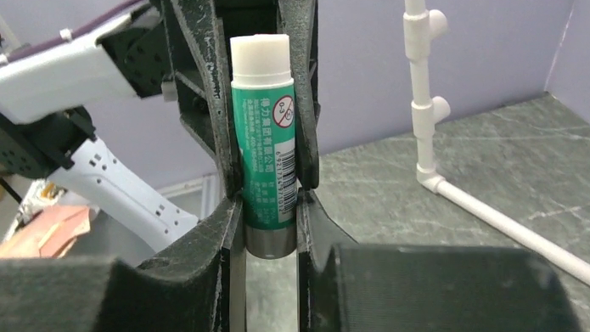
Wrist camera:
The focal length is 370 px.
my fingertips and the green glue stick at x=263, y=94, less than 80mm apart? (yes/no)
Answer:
yes
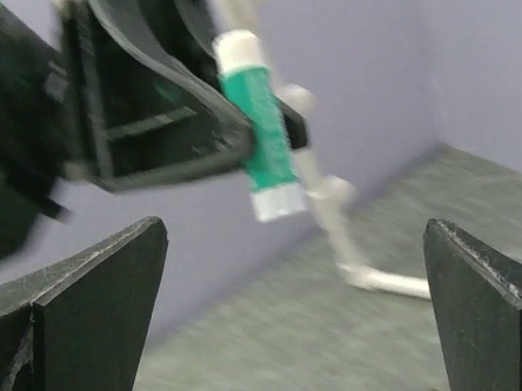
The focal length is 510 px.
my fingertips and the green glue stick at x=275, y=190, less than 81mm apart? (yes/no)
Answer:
yes
